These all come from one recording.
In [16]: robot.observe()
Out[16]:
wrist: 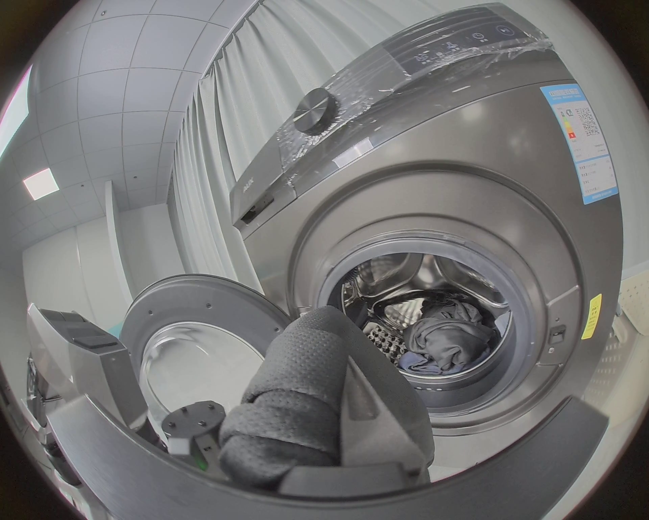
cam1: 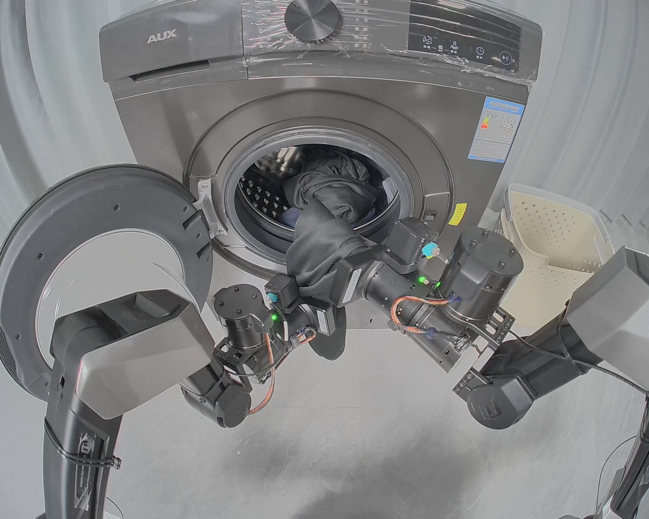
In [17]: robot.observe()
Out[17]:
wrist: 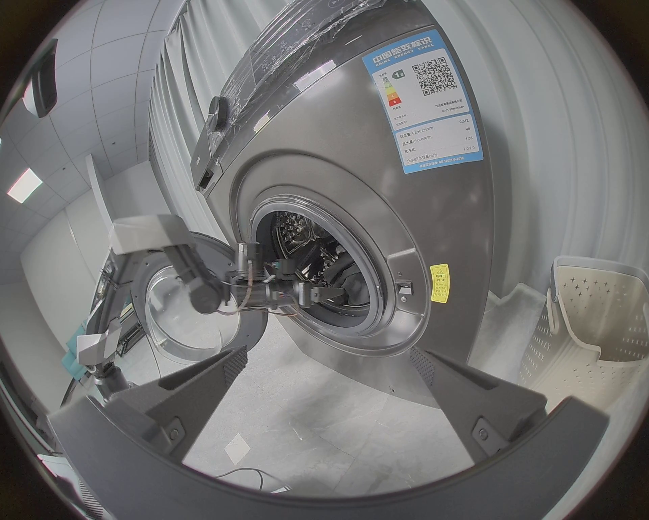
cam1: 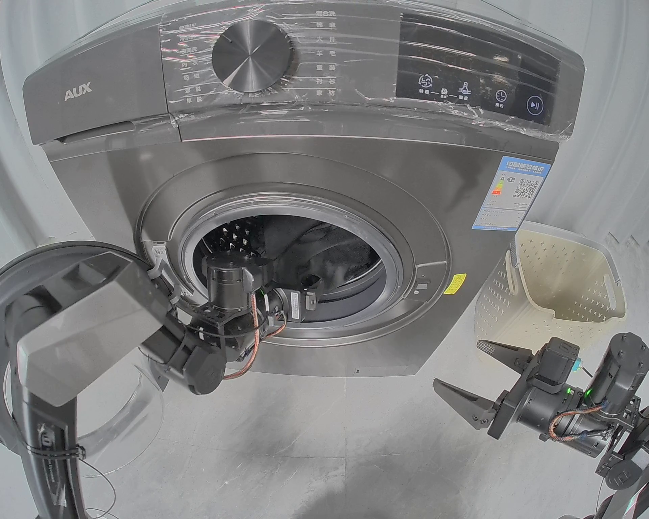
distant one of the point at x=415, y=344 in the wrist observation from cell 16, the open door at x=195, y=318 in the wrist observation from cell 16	the point at x=415, y=344 in the wrist observation from cell 16
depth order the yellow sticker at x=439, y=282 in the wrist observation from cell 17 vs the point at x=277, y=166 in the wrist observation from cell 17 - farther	the point at x=277, y=166 in the wrist observation from cell 17
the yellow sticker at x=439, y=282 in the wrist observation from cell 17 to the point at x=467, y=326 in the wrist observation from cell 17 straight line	8.0 centimetres
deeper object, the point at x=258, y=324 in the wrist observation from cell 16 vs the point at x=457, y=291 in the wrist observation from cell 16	the point at x=457, y=291 in the wrist observation from cell 16
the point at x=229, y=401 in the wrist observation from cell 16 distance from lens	26.6 centimetres
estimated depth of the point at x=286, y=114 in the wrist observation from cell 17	15.9 centimetres
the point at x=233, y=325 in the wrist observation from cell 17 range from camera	47.9 centimetres
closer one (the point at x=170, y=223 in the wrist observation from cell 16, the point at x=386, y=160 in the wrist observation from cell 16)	the point at x=386, y=160 in the wrist observation from cell 16
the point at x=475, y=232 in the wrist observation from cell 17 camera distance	12.4 centimetres
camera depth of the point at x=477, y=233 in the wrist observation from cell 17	12.3 centimetres
